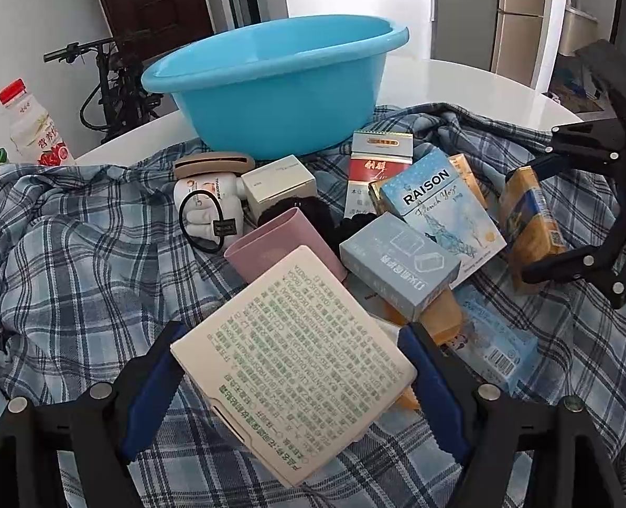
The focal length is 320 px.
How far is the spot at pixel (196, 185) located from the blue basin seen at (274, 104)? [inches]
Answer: roughly 4.0 inches
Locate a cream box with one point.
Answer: (295, 356)
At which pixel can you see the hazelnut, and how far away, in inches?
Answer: hazelnut not found
